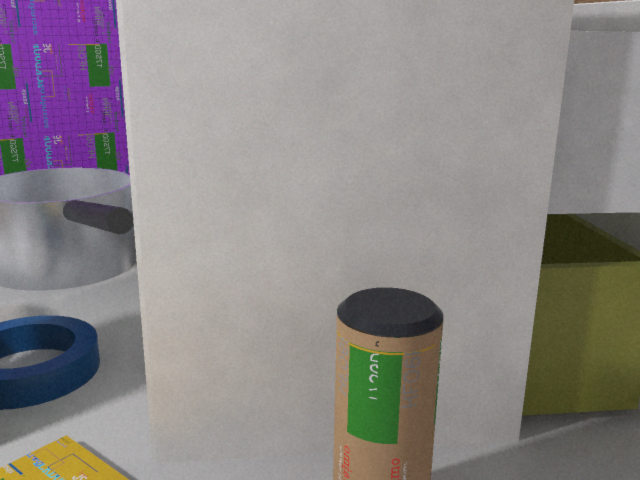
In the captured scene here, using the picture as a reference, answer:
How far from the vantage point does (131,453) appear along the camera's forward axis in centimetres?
42.3

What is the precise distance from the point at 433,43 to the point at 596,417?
29.6 cm

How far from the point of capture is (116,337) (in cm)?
58.0

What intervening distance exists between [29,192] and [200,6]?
1.792 feet

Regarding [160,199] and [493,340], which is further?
[493,340]

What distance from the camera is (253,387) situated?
1.330 ft

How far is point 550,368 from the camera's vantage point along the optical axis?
0.445m

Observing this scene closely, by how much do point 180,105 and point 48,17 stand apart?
0.896 metres

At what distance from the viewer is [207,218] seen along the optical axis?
36.8 cm

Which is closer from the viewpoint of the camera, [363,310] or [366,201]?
[363,310]

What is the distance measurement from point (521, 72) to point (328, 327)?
0.185 metres

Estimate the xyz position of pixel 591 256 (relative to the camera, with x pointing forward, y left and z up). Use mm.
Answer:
(506, -211, -13)

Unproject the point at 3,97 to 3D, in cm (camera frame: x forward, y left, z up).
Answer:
(109.8, 53.3, 24.0)

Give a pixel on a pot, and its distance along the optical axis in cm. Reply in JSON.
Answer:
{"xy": [56, 239], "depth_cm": 66.5}

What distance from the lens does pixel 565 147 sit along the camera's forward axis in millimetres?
397

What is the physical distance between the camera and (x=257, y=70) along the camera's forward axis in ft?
1.137

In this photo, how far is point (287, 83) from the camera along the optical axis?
1.149ft

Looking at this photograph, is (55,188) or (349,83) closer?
(349,83)
